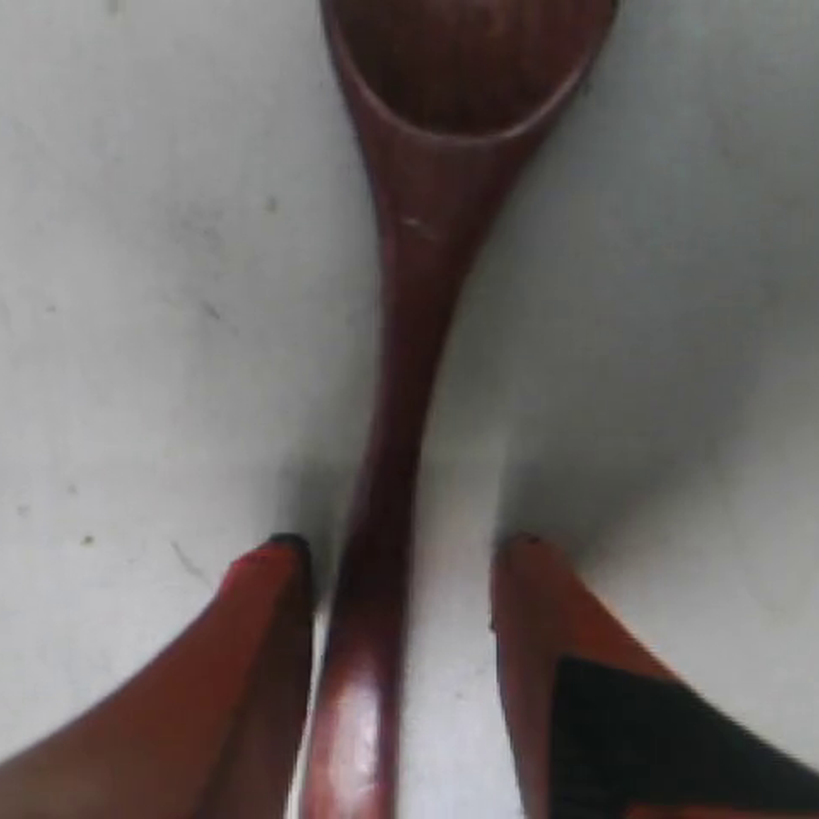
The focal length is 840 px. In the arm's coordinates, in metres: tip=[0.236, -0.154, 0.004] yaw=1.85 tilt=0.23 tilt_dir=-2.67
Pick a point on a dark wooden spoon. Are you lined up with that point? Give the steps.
Dark wooden spoon: at (456, 86)
Spot straight below the gripper: (414, 589)
Offset right in the picture ≈ 0.005 m
Offset up in the picture ≈ 0.068 m
Picture right, in the arm's axes = (cos(yaw), sin(yaw)) = (cos(1.85), sin(1.85)) = (-0.276, 0.961)
Picture up, in the arm's axes = (-sin(yaw), cos(yaw)) = (-0.961, -0.276)
Move = offset right * picture right + offset up * picture up = 0.005 * (-0.276, 0.961) + 0.068 * (-0.961, -0.276) = (-0.067, -0.014) m
Target = tip + move = (0.236, -0.154) + (-0.067, -0.014) = (0.169, -0.168) m
Distance to move = sqrt((-0.067)^2 + (-0.014)^2) = 0.068 m
Lined up (within 0.02 m)? 0.068 >= 0.02, so no
